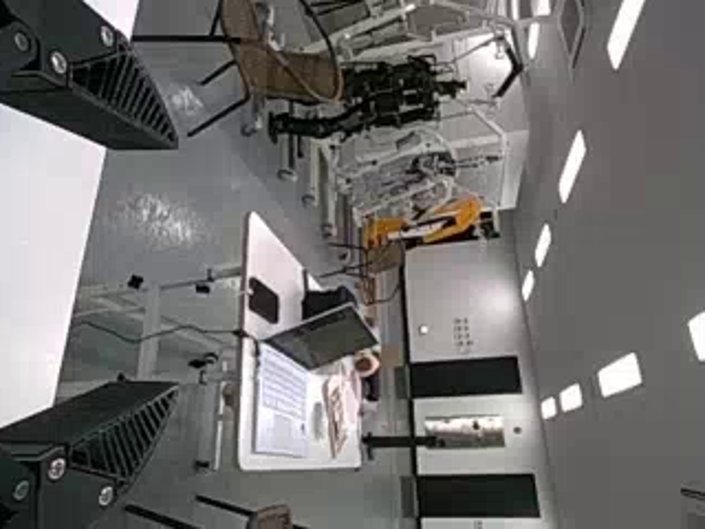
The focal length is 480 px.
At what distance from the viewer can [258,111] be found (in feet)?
10.026

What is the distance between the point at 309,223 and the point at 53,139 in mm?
3642

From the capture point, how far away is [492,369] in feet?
24.782

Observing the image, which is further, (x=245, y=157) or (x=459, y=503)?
(x=459, y=503)

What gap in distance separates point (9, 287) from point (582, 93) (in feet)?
17.699

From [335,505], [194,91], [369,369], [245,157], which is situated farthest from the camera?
[335,505]

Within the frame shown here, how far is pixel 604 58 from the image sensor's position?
13.814ft

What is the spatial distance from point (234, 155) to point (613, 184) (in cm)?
333.2

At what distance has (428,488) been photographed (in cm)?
742.1

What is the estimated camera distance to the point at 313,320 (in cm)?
109.6

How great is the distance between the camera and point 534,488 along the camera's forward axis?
7.134 meters

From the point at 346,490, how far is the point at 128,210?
3433 mm

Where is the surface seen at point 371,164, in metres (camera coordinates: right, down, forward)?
(0.206, -1.122, 5.357)

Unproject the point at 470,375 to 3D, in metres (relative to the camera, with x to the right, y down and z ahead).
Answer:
(1.860, 1.762, 7.602)

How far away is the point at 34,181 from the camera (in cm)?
46.6

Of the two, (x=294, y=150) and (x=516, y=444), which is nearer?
(x=294, y=150)

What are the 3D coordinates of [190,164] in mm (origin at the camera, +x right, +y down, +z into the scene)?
(-797, -493, 2332)

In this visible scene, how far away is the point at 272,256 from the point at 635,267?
12.149 ft

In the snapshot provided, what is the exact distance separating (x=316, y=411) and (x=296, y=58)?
1.661m

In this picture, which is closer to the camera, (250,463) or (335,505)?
(250,463)

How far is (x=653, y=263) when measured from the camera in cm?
367.2

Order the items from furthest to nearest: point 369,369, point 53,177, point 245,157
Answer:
point 245,157
point 369,369
point 53,177

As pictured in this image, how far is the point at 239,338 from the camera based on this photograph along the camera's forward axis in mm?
1024
